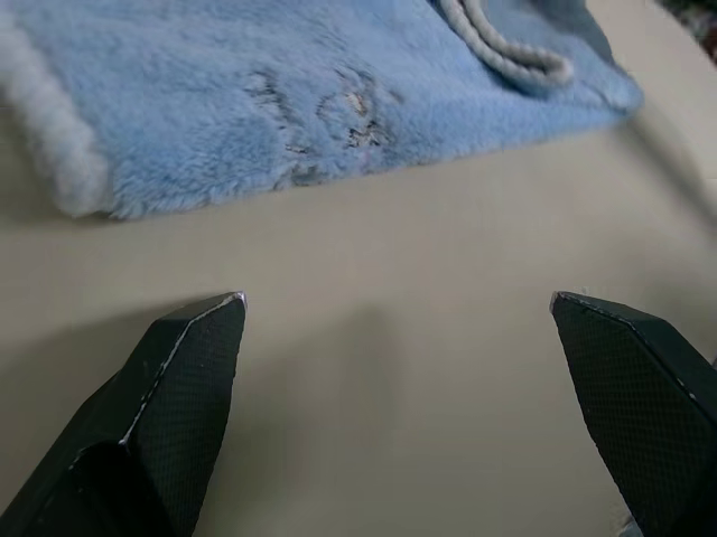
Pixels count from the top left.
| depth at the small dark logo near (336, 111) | 5.1 in |
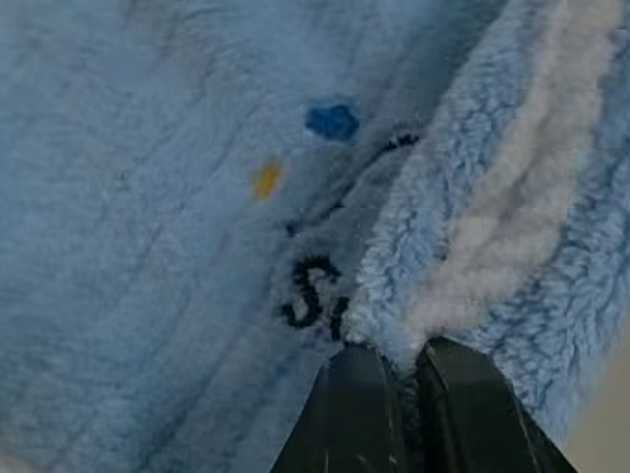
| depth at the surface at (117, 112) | 5.0 in |
